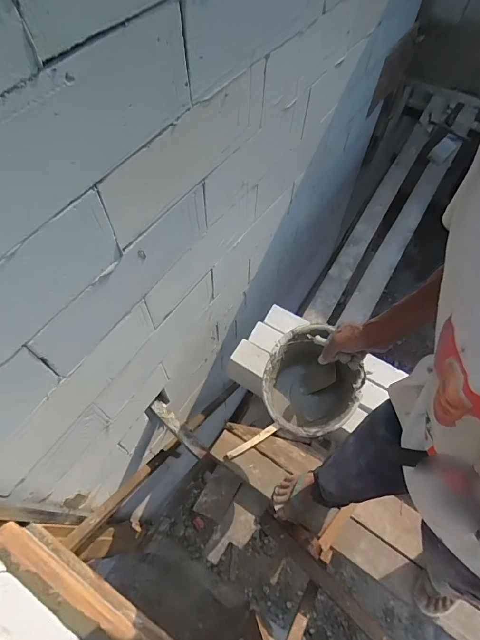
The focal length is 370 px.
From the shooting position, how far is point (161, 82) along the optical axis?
0.740 metres

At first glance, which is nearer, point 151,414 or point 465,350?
point 465,350

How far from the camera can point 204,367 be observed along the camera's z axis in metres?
1.956

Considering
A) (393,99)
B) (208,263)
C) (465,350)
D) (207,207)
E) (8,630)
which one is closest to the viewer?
(465,350)

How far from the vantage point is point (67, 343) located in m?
0.887

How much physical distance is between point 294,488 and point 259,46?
1321 millimetres

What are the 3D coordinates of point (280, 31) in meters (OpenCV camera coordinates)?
(0.103, -0.731, 0.934)

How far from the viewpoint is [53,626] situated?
2.129ft

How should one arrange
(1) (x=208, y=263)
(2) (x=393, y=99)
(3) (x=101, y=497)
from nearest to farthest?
(1) (x=208, y=263) → (3) (x=101, y=497) → (2) (x=393, y=99)

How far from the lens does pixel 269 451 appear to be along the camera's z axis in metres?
1.379

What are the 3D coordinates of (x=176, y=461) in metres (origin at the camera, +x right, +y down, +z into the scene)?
(-0.425, 0.951, 2.474)

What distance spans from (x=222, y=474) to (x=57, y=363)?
79.0cm

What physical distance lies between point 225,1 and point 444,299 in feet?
2.437

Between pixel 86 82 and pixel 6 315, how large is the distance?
427 millimetres

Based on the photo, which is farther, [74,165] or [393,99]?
[393,99]

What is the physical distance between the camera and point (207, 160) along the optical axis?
97.9cm

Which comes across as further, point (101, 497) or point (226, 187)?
point (101, 497)

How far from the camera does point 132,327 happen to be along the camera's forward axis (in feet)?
3.661

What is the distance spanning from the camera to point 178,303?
1286 millimetres

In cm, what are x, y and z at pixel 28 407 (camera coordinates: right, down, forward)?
(-50.8, 21.1, 88.7)

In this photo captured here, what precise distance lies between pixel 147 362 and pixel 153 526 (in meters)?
1.776

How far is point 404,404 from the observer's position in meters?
0.595

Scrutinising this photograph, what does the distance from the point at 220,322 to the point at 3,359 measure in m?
1.109
